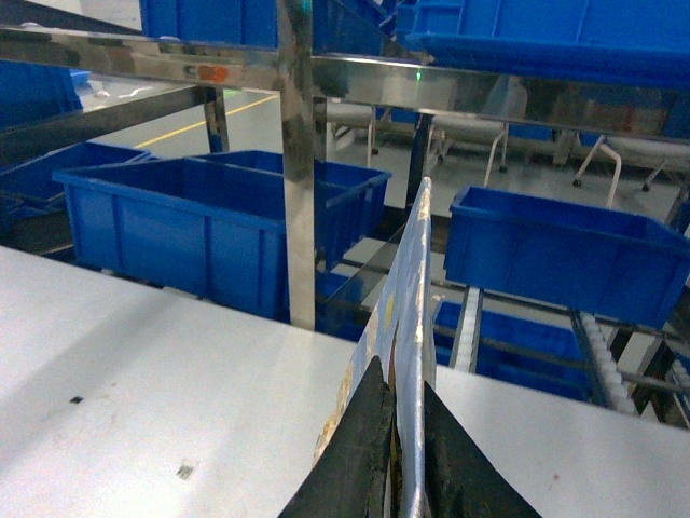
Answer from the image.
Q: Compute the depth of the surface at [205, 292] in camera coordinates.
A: 28.9 in
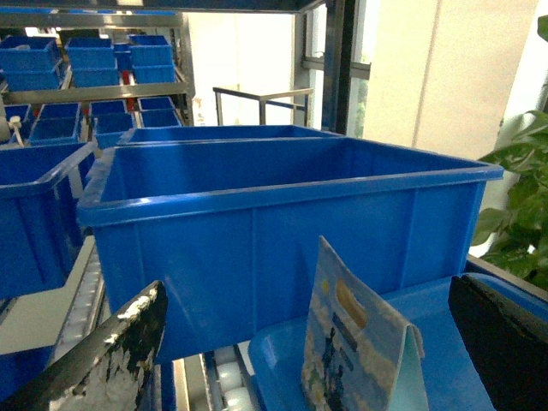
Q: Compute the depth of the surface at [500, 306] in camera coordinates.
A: 3.2 in
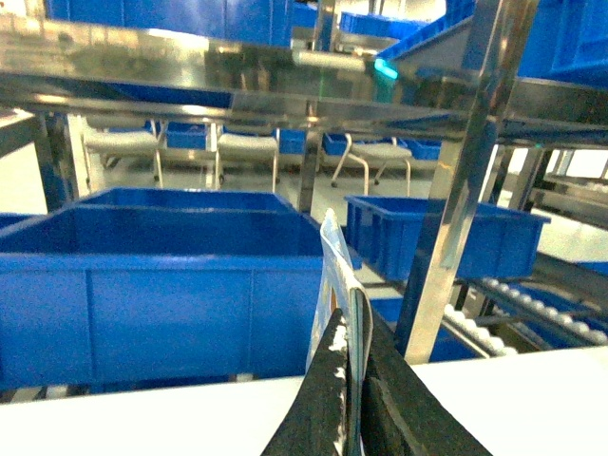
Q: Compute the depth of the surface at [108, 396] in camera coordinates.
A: 15.7 in
